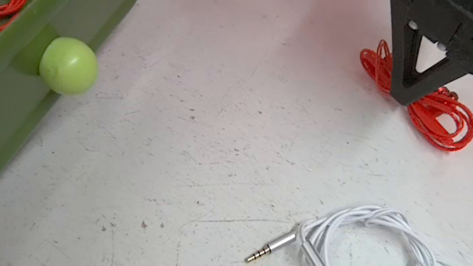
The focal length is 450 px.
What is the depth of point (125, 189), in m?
0.252
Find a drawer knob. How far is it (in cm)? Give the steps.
Location: (66, 68)
Edge pixels: (57, 91), (82, 41)
Apparent size = sqrt((82 - 57)**2 + (91 - 41)**2) = 56 px
Real size ~ 2.3 cm
Depth = focal length * real size / apparent size = 450 * 2.3 / 56 = 18.5 cm
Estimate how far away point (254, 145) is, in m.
0.285
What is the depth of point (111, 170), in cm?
25.7
